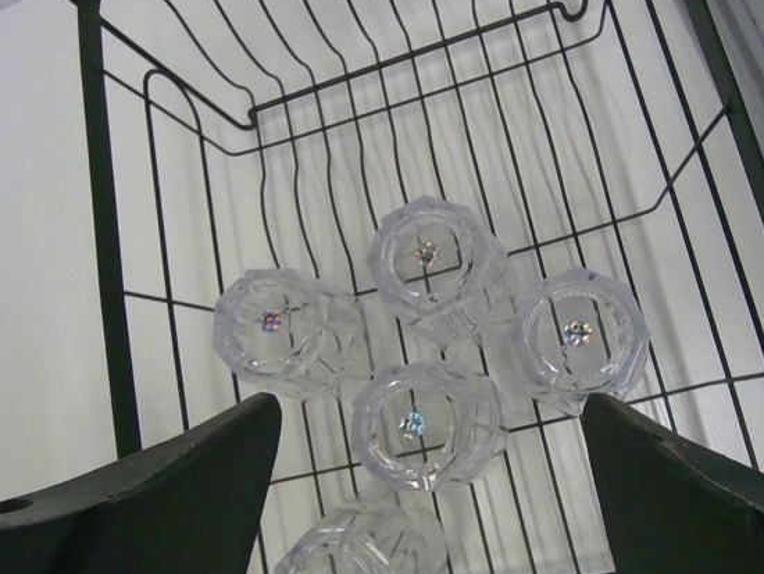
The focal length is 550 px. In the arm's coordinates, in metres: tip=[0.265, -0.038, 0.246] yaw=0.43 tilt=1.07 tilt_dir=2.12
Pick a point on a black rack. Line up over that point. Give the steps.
Black rack: at (209, 120)
Going straight down, the gripper lands at: (507, 422)
Gap right in the picture ≈ -0.246 m
Gap up in the picture ≈ 0.249 m
Picture right, in the arm's axes = (cos(yaw), sin(yaw)) = (cos(0.43), sin(0.43)) = (0.909, 0.417)
Picture up, in the arm's axes = (-sin(yaw), cos(yaw)) = (-0.417, 0.909)
Move = gap right × picture right + gap up × picture up = -0.246 × (0.909, 0.417) + 0.249 × (-0.417, 0.909) = (-0.327, 0.124) m
Goal = tip + move = (0.265, -0.038) + (-0.327, 0.124) = (-0.062, 0.086) m
Length of the move = √((-0.327)² + 0.124²) = 0.350 m
Lined up before moving (within 0.02 m)? 0.350 ≥ 0.02, so no
